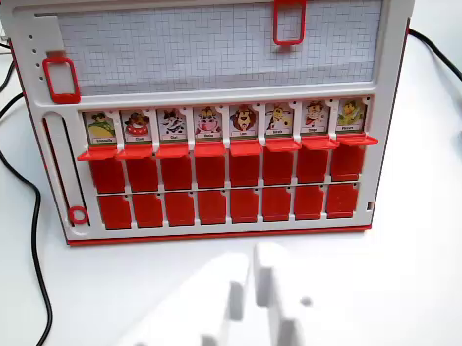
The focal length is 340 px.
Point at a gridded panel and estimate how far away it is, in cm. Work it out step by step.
Location: (221, 42)
Endpoints: (68, 54), (377, 39)
Apparent size = sqrt((377 - 68)^2 + (54 - 39)^2) = 309 px
Physical size: about 24.2 cm
Depth = focal length * physical size / apparent size = 340 * 24.2 / 309 = 26.6 cm
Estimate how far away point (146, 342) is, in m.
0.065
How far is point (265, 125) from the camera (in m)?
0.302
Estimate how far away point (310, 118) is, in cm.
30.1
